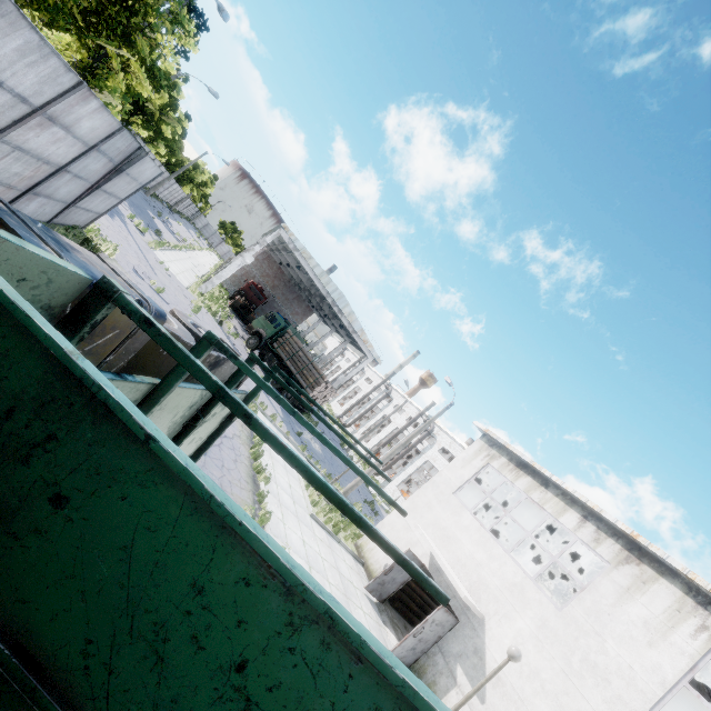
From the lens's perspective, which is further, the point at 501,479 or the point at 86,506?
the point at 501,479

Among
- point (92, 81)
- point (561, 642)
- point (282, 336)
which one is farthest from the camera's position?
point (282, 336)

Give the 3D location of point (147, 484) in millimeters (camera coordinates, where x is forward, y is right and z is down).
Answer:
(1025, -601, 373)

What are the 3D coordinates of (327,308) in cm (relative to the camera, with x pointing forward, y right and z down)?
(3684, -294, -489)

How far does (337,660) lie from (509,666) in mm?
12849

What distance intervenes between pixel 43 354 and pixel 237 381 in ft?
12.7

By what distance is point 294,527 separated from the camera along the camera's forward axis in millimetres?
11578

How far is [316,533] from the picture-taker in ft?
42.3

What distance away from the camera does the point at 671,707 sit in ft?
59.2

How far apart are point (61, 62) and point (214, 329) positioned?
17769 millimetres

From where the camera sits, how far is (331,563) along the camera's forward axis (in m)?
12.2

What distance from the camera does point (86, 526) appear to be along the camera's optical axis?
101cm

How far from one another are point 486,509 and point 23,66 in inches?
832

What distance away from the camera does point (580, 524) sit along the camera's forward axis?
1175cm

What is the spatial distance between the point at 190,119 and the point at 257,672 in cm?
5765

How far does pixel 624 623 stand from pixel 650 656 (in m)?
0.74

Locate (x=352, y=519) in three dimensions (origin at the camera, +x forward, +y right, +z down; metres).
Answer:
(1.85, -0.01, 0.85)

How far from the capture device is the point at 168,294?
18234 millimetres

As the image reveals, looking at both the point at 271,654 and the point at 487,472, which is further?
the point at 487,472

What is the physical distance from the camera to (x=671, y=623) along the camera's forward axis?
8.94m

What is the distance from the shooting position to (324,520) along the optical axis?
47.5 feet

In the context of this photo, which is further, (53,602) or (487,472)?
(487,472)

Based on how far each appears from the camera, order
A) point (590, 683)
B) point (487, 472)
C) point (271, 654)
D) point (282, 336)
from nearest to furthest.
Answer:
1. point (271, 654)
2. point (590, 683)
3. point (487, 472)
4. point (282, 336)
